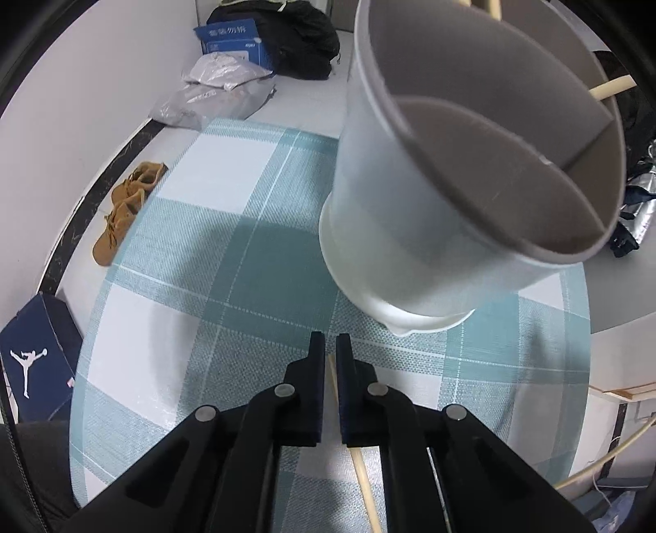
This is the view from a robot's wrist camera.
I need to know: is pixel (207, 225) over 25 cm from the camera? No
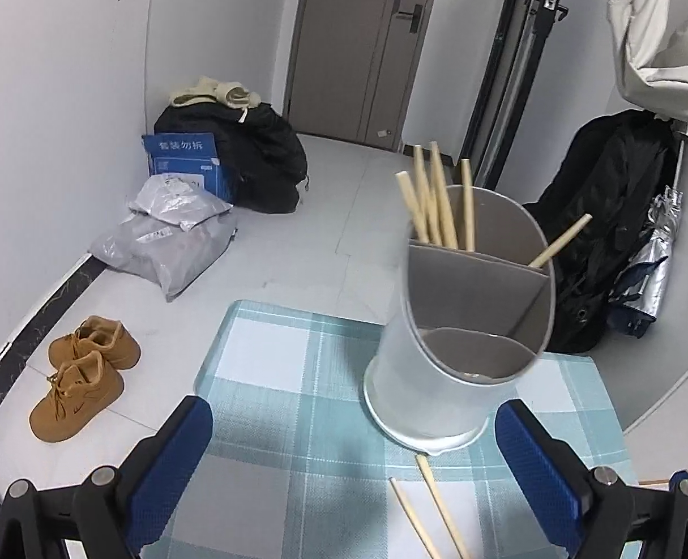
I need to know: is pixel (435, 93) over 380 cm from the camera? No
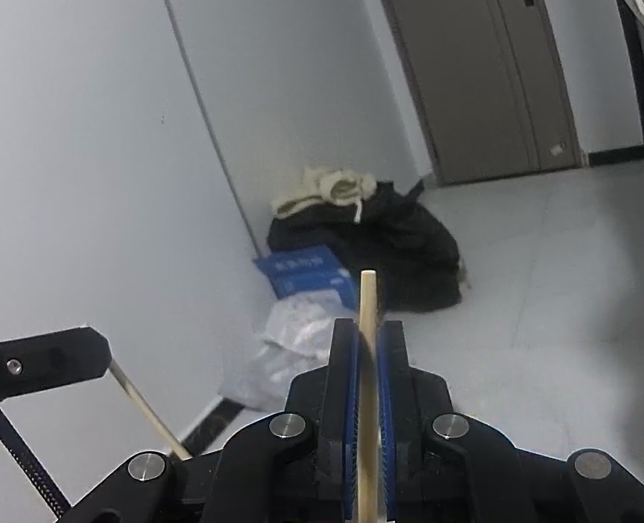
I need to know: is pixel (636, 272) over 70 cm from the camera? Yes
